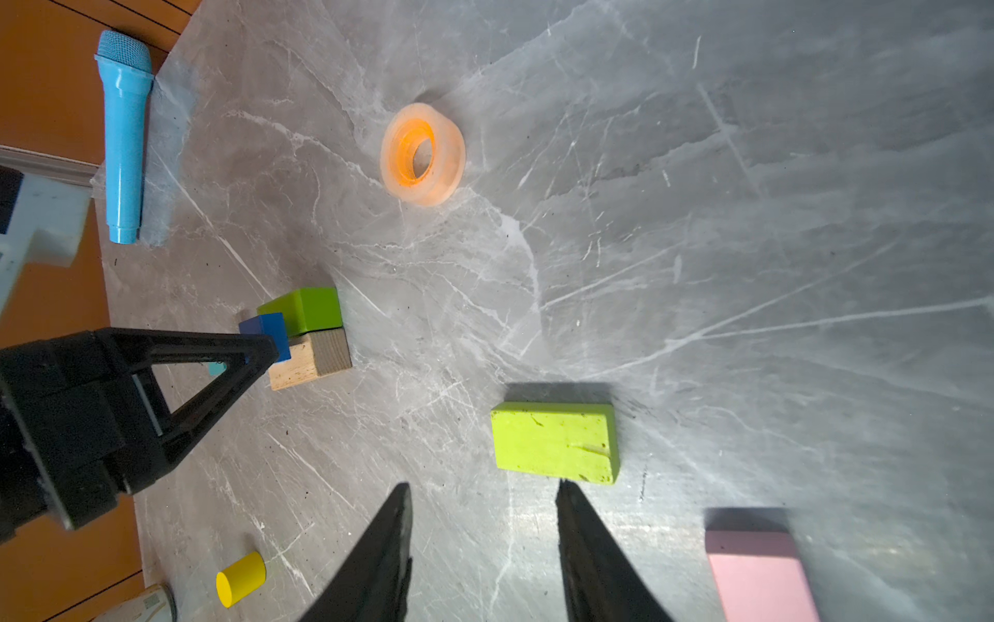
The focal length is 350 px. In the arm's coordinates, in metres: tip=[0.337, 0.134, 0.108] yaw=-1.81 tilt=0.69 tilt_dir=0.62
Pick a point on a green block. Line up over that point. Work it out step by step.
Green block: pixel (550, 439)
Going straight down, the gripper lands at: (574, 411)
Gap right in the picture ≈ -0.012 m
Gap up in the picture ≈ -0.014 m
Picture right, in the arm's axes = (cos(yaw), sin(yaw)) = (cos(-1.81), sin(-1.81)) = (-0.237, -0.972)
Picture up, in the arm's axes = (-sin(yaw), cos(yaw)) = (0.972, -0.237)
Move = gap right × picture right + gap up × picture up = -0.012 × (-0.237, -0.972) + (-0.014) × (0.972, -0.237) = (-0.011, 0.015) m
New position = tip + move = (0.337, 0.134) + (-0.011, 0.015) = (0.326, 0.149) m
Length of the move = √((-0.011)² + 0.015²) = 0.019 m
Already lined up (within 0.02 m)? 0.019 < 0.02, so yes
